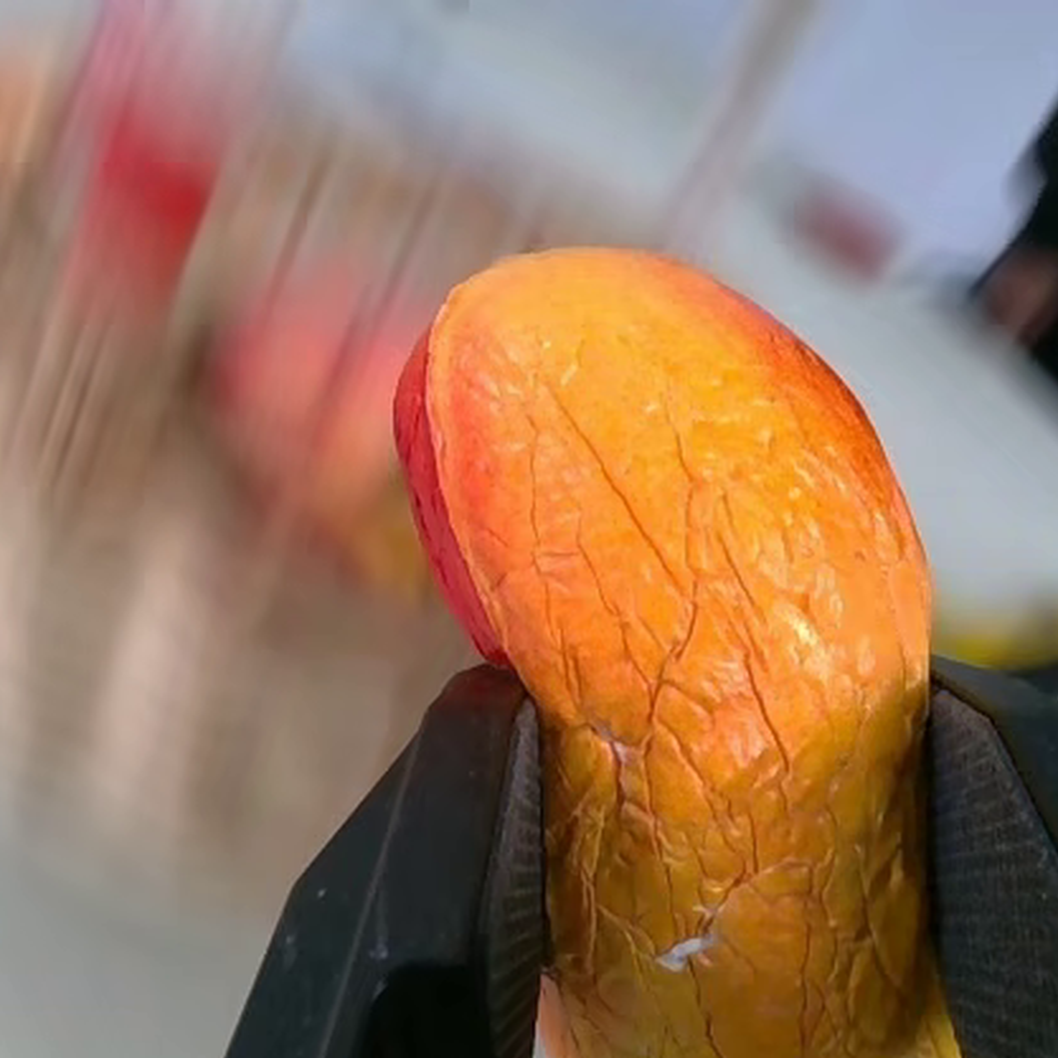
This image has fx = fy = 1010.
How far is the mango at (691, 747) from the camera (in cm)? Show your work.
Physical size ≈ 3.3 cm
Edges: (546, 783), (930, 690)
Size in the image = sqrt((930 - 546)^2 + (783 - 690)^2) = 395 px
Distance = focal length * physical size / size in the image = 1010 * 3.3 / 395 = 8.4 cm
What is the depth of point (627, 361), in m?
0.086
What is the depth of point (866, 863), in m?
0.081
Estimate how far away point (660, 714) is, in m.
0.078
